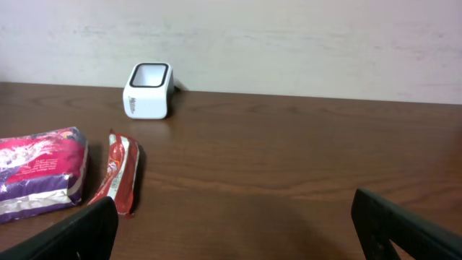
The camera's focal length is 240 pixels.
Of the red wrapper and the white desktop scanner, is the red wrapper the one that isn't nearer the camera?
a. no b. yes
a
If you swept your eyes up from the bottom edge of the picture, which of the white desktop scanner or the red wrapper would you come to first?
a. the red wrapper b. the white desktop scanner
a
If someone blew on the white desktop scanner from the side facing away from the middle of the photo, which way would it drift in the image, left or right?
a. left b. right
b
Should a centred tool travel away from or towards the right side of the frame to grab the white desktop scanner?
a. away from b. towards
a
